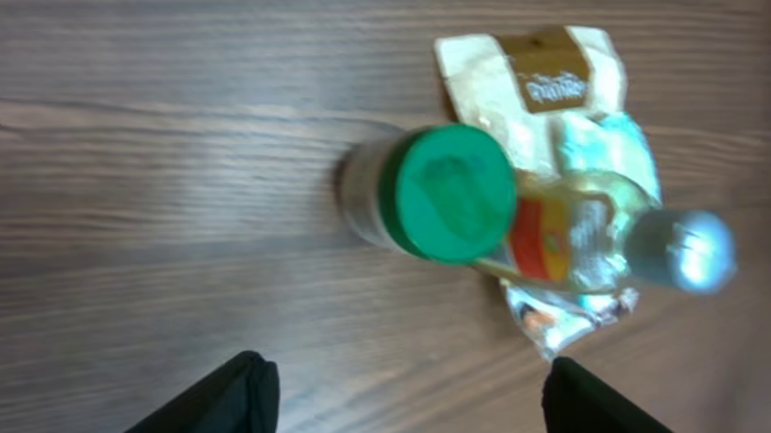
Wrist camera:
1. longest dimension the small bottle @ 594,233
Answer in a sentence.
It's 3.7 in long.
2. Can the hand, opened 4.9 in, get around the small bottle @ 594,233? (yes/no)
Yes.
